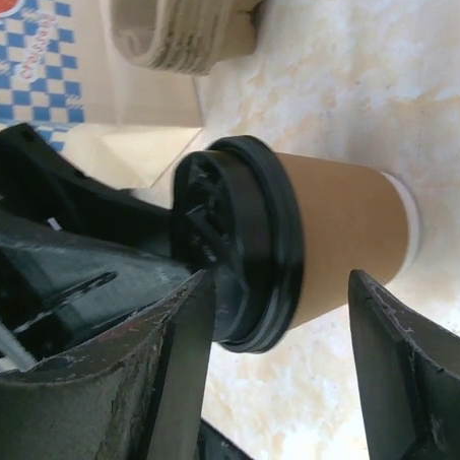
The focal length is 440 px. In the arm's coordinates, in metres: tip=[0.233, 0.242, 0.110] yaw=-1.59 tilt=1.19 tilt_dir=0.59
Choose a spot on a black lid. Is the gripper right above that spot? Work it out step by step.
Black lid: at (235, 215)
Going straight down, the gripper lands at: (298, 278)
Offset right in the picture ≈ -0.013 m
Offset up in the picture ≈ 0.022 m
Picture right, in the arm's axes = (cos(yaw), sin(yaw)) = (cos(-1.59), sin(-1.59)) = (-0.019, -1.000)
Picture up, in the arm's axes = (-sin(yaw), cos(yaw)) = (1.000, -0.019)
Move = offset right · picture right + offset up · picture up = -0.013 · (-0.019, -1.000) + 0.022 · (1.000, -0.019) = (0.022, 0.013) m
New position = tip + move = (0.233, 0.242) + (0.022, 0.013) = (0.255, 0.255) m
Length of the move = √(0.022² + 0.013²) = 0.026 m
Lined up (within 0.02 m)? 0.026 ≥ 0.02, so no
